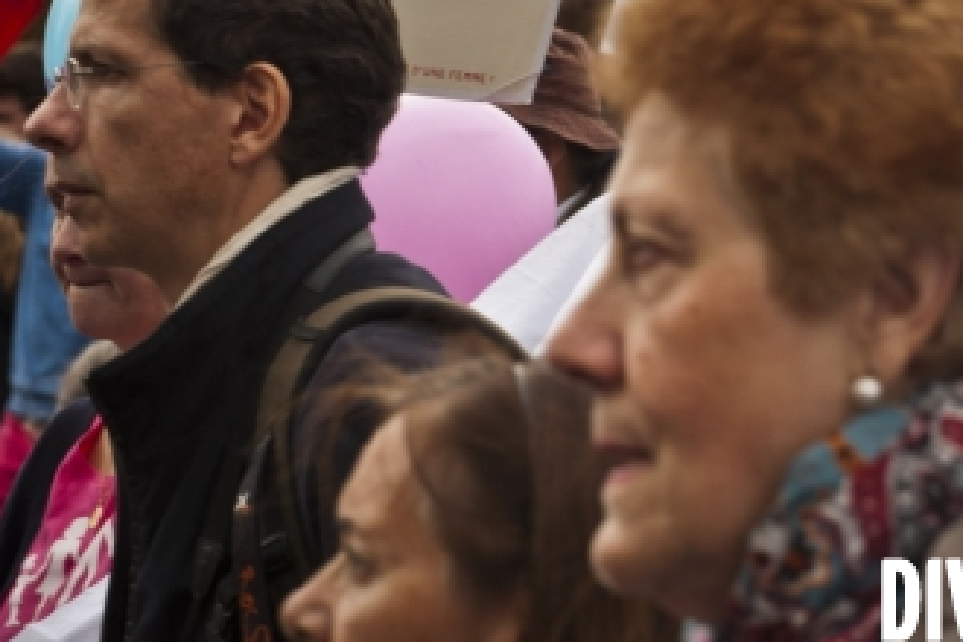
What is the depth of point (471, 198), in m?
4.223
